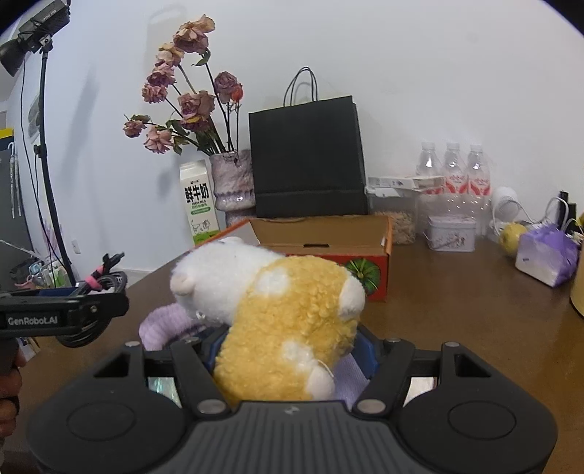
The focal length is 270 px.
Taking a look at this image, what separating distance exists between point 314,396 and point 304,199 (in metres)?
0.54

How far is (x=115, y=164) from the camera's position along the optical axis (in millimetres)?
906

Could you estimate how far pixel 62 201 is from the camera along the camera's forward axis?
116.3 cm

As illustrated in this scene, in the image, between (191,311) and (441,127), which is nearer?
(191,311)

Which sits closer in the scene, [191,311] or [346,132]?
[191,311]

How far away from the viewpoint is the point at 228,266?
0.437 feet

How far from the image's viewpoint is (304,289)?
0.11 metres

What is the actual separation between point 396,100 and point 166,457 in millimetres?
705

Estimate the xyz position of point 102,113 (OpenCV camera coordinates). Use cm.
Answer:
(-83.1, -65.5, 83.0)

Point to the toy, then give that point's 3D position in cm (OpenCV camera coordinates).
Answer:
(161, 325), at (-15.7, 7.4, 29.0)

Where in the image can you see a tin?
(451, 232)

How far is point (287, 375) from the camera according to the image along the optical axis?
87 mm

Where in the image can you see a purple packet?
[546, 255]

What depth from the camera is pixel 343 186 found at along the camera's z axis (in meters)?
0.55

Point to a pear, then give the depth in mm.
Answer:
[513, 235], 396 mm

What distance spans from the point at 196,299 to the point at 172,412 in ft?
0.29

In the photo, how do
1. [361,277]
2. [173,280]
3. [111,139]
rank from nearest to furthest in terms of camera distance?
[173,280] < [361,277] < [111,139]

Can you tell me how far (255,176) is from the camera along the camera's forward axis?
0.61 meters

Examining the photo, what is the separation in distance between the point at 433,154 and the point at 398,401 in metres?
0.63

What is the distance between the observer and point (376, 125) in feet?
1.88

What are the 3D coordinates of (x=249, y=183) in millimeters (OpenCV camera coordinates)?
(-106, -194, 633)
